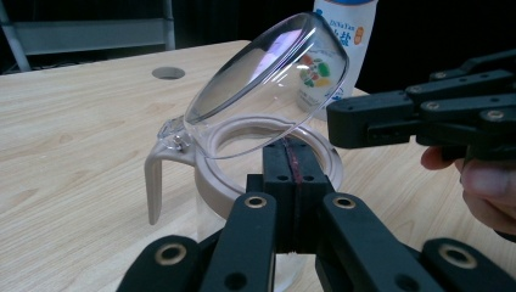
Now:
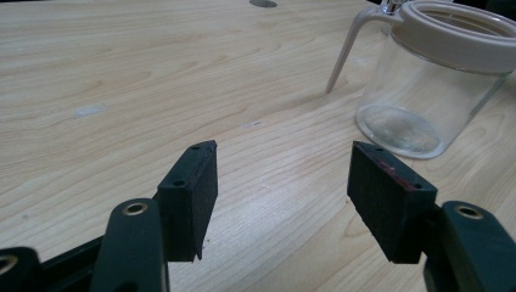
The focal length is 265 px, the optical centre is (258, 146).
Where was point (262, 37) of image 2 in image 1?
[149, 129]
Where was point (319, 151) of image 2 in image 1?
out of view
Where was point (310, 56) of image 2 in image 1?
hidden
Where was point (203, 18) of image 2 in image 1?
[81, 106]
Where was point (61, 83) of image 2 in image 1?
out of view
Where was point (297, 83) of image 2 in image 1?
[170, 208]
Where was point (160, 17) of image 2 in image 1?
[18, 110]
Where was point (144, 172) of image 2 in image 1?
out of view
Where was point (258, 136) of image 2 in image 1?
out of view
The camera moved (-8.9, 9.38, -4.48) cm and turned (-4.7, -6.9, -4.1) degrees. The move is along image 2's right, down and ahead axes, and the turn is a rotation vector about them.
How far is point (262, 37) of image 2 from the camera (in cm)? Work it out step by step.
In image 1: (149, 129)
Lens distortion: small
Without the rotation = (149, 129) rotated by (4.7, 6.9, 4.1) degrees = (186, 102)
Parallax in x = 186 - 262 = -76 px
Pixels from centre = 186 - 258 = -72 px
Depth = (focal length · move right - pixels from centre · move ahead) / parallax = (265 · (-8.9) - (-72) · (-4.48)) / (-76) = (-2358.5 - 322.56) / (-76) = -2681.06 / (-76) = 35.3 cm
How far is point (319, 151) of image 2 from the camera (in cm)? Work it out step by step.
In image 1: out of view, so can't triangulate
Estimated depth ≈ 20.0 cm
